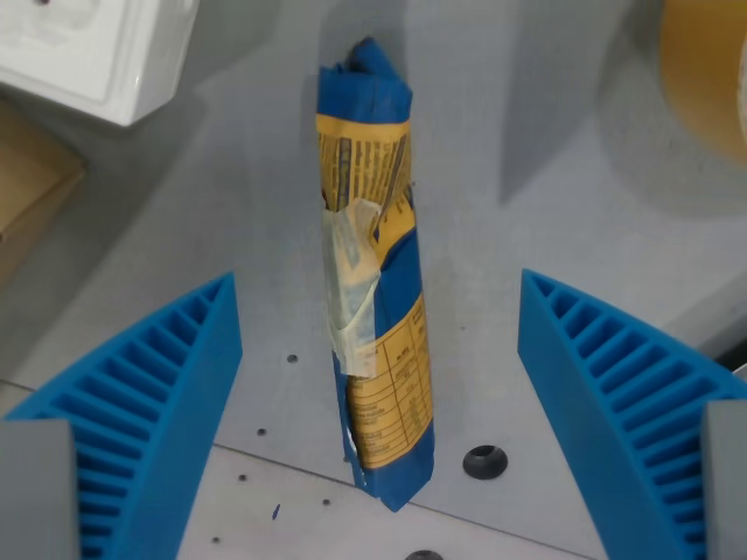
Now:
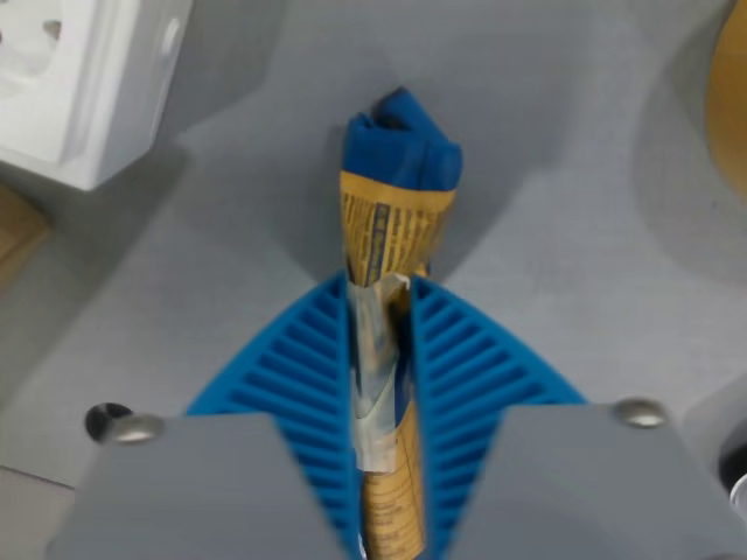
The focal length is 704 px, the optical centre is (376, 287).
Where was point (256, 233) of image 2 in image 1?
[260, 176]
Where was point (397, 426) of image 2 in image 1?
[378, 338]
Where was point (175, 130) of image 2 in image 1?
[192, 85]
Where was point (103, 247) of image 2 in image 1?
[130, 189]
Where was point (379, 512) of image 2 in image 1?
[363, 413]
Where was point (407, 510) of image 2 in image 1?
[391, 412]
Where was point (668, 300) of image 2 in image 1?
[617, 234]
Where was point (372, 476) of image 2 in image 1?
[355, 380]
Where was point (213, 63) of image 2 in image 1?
[223, 27]
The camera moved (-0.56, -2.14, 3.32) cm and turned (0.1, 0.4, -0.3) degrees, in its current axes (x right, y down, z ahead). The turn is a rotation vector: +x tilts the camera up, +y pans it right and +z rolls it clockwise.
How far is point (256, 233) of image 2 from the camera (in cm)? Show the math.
In image 1: (260, 176)
Lens distortion: small
Without the rotation = (260, 176) rotated by (-0.1, -0.4, 0.3) degrees = (256, 177)
Shift in y = 177 - 233 = -56 px
Pixels from centre = 177 - 287 = -110 px
Depth = (focal length * move down - pixels from centre * move ahead) / shift = (704 * (-2.14) - (-110) * 3.32) / (-56) = (-1506.56 - (-365.2)) / (-56) = -1141.36 / (-56) = 20.4 cm
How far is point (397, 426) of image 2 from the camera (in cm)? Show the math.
In image 1: (378, 338)
Lens distortion: small
Without the rotation = (378, 338) rotated by (-0.1, -0.4, 0.3) degrees = (373, 339)
Shift in y = 339 - 426 = -87 px
Pixels from centre = 339 - 287 = 52 px
Depth = (focal length * move down - pixels from centre * move ahead) / shift = (704 * (-2.14) - 52 * 3.32) / (-87) = (-1506.56 - 172.64) / (-87) = -1679.2 / (-87) = 19.3 cm
